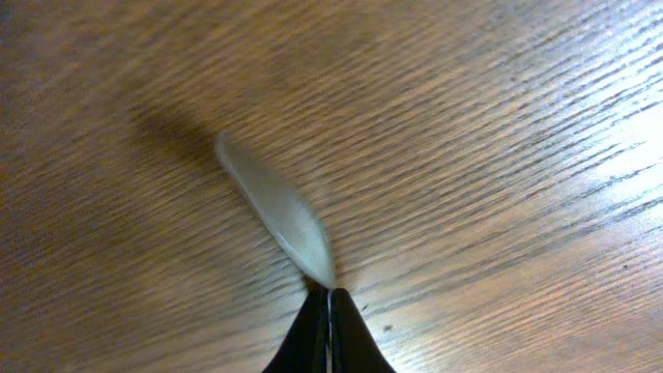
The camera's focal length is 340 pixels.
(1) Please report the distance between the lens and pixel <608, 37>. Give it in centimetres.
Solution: 7.1cm
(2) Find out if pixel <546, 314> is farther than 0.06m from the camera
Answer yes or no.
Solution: yes
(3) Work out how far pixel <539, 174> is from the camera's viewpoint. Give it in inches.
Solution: 3.3in
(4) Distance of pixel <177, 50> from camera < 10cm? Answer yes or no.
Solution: yes
